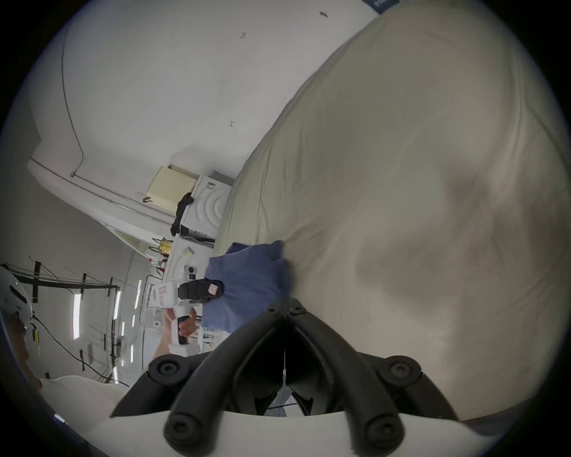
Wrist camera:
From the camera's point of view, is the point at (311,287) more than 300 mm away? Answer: No.
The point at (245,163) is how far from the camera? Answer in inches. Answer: 50.9 in.
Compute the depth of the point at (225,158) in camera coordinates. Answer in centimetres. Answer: About 143.7 cm.
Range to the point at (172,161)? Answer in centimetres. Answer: About 147.8 cm.
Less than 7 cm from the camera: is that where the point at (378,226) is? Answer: No.
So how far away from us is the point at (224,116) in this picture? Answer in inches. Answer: It's about 40.3 in away.
